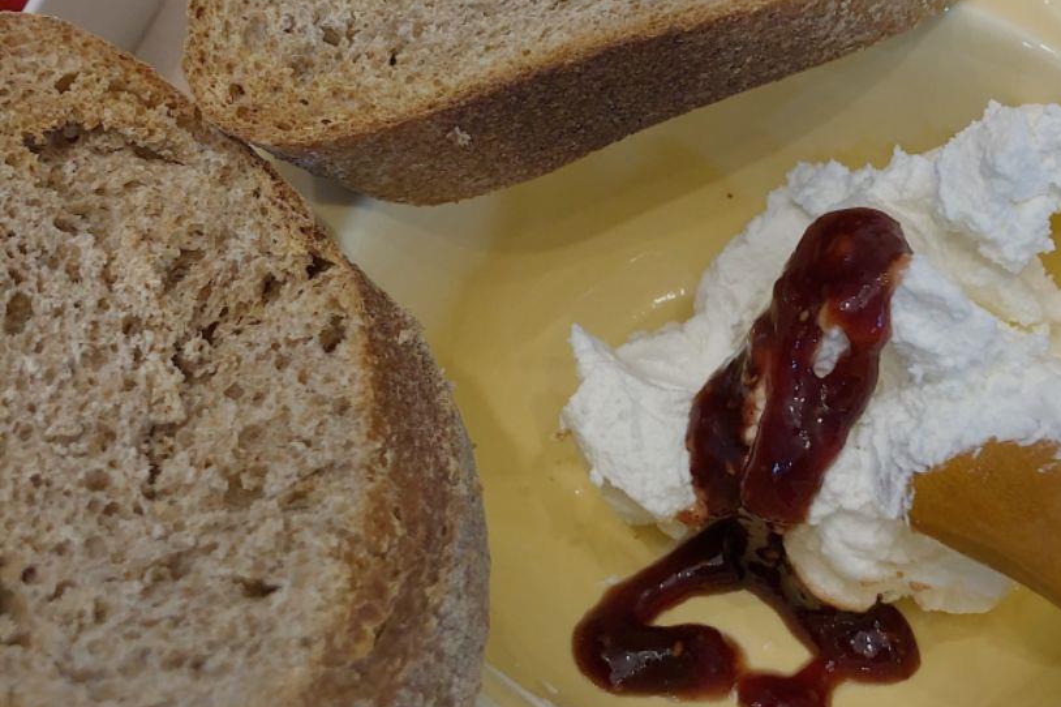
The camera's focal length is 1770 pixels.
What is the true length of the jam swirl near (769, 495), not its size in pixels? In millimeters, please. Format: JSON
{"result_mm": 73}
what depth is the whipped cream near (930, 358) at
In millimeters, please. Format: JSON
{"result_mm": 239}
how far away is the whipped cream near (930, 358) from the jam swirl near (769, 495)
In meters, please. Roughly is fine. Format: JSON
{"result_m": 0.03}
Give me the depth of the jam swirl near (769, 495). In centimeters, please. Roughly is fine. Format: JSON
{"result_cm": 25}
